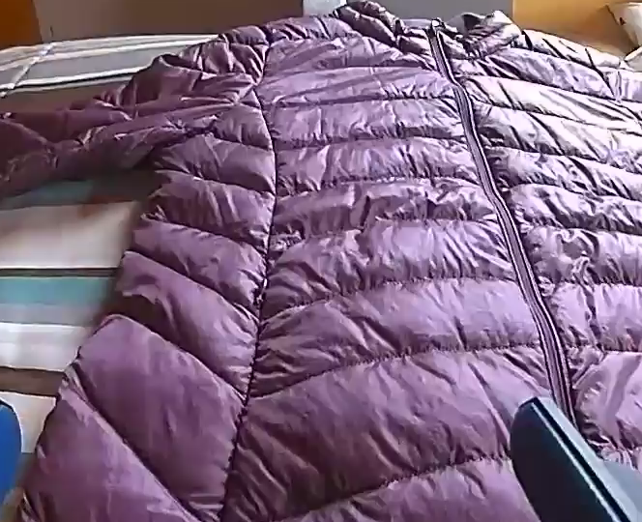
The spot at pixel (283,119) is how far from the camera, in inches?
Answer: Depth: 16.5 in.
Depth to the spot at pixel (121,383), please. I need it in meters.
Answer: About 0.254 m.
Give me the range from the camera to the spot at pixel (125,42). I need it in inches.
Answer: It's roughly 25.1 in from the lens.
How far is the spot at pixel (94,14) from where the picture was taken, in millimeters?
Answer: I'd estimate 1533 mm.
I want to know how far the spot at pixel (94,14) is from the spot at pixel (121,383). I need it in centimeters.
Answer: I'd say 159.7 cm.
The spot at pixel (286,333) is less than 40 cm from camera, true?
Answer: Yes
